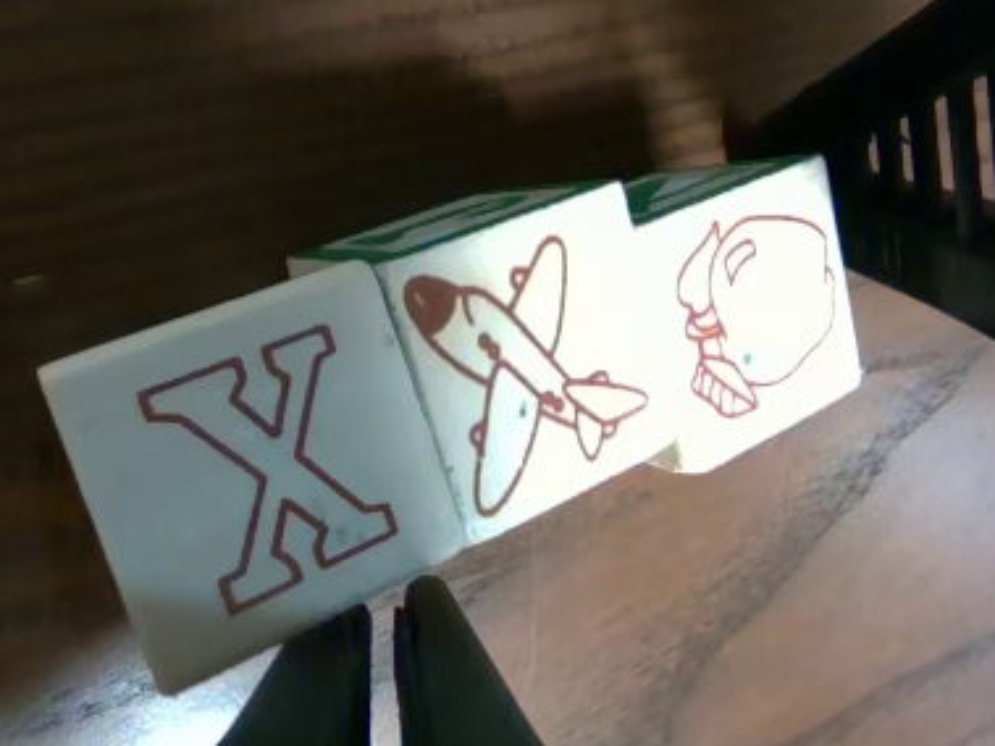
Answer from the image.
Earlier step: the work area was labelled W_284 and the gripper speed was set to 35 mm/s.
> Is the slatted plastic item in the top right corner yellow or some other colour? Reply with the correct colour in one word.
Black
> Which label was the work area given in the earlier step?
The work area was labelled W_284.
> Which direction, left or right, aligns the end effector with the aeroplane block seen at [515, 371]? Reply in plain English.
Confirmed: right.
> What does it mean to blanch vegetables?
Boil them briefly, then chill in iced water
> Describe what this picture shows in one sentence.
Three white blocks with reddish-brown outline drawings, including a letter X and an aeroplane, sit in a row on a wood-patterned surface, with dark gripper tips at the bottom and a black slatted item in the top right corner.
